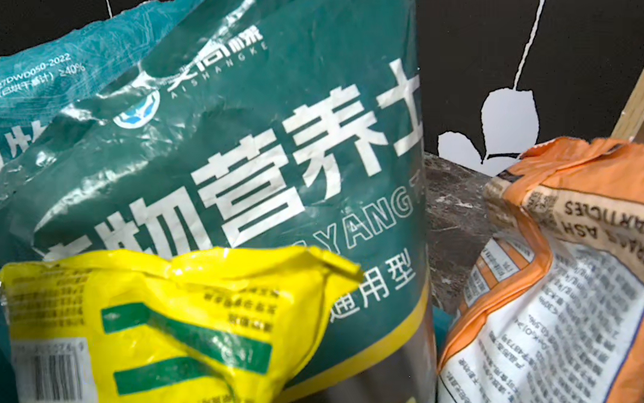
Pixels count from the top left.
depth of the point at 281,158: 13.8 centimetres
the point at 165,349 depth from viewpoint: 9.3 centimetres
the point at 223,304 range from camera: 9.2 centimetres
